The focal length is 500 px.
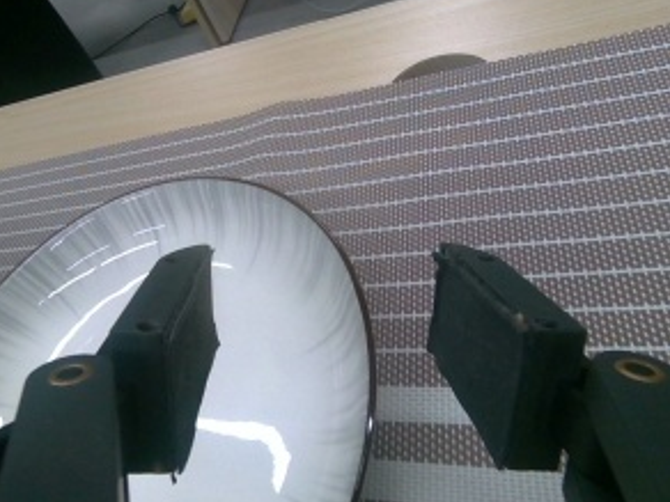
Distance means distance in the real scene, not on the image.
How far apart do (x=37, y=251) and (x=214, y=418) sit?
0.112 metres

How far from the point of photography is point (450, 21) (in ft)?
0.876

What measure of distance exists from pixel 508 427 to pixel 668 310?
10.6 centimetres

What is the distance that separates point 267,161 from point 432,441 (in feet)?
0.498

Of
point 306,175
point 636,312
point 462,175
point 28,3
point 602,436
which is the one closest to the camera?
point 602,436

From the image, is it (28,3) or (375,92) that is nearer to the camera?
(375,92)

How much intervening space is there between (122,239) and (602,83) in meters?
0.211

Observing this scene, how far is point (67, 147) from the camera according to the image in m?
0.318

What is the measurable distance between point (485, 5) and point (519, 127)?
94 mm

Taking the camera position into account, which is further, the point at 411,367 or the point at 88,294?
the point at 88,294

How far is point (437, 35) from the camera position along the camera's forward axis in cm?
26.4

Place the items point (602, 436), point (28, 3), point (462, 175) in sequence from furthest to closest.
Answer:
point (28, 3), point (462, 175), point (602, 436)

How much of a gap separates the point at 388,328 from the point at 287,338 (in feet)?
0.117

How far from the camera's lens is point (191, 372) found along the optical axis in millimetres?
83

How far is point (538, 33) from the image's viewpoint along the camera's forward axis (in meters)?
0.242

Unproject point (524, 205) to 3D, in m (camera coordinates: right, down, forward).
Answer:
(0.068, -0.017, 0.191)

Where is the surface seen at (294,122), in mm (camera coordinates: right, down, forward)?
(-21, -67, 258)

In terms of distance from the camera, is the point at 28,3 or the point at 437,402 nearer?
the point at 437,402

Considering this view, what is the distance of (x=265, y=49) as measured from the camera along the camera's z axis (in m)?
0.310

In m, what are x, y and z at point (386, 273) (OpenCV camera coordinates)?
(0.019, 0.009, 0.191)

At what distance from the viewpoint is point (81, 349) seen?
20.6 cm

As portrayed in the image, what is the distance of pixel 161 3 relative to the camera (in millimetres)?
2035

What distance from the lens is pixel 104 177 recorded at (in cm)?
28.5
